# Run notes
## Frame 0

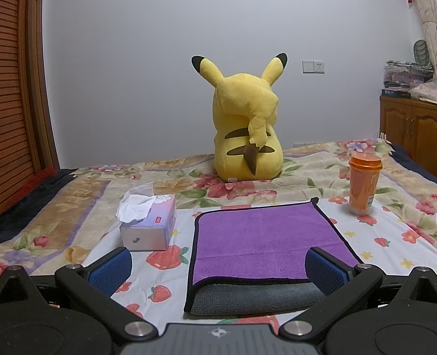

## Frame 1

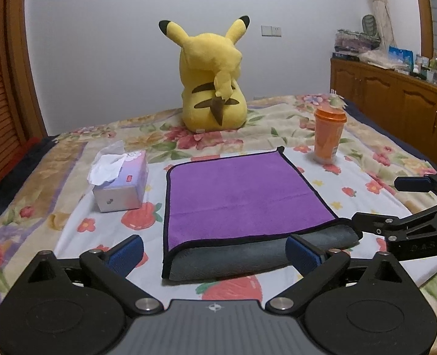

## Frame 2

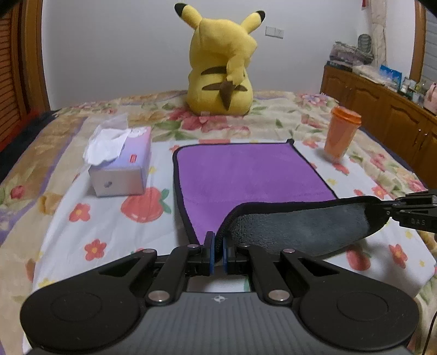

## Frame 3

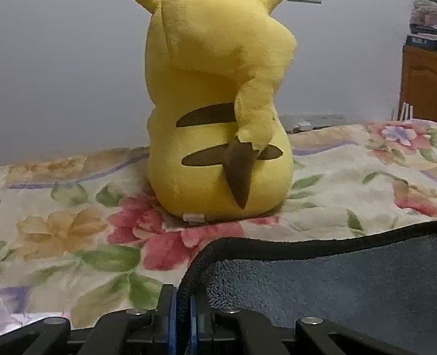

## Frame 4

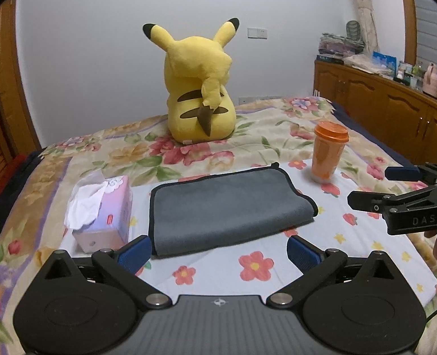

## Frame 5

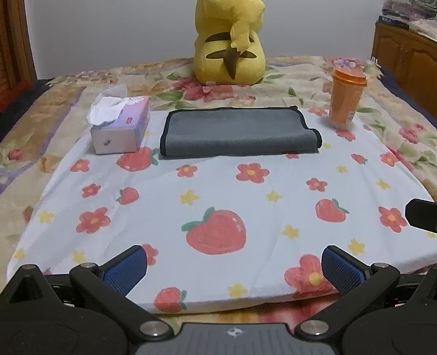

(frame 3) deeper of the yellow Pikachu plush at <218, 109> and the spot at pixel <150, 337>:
the yellow Pikachu plush at <218, 109>
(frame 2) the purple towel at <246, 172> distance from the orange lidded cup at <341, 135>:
0.258 meters
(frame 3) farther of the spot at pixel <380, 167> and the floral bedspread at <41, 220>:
the spot at pixel <380, 167>
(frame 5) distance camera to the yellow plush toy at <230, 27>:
0.729 meters
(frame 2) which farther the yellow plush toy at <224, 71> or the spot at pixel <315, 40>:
the spot at pixel <315, 40>
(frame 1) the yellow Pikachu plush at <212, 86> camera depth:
0.716 meters
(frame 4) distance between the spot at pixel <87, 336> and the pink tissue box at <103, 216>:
0.316 meters
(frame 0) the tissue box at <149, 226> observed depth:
0.484 meters
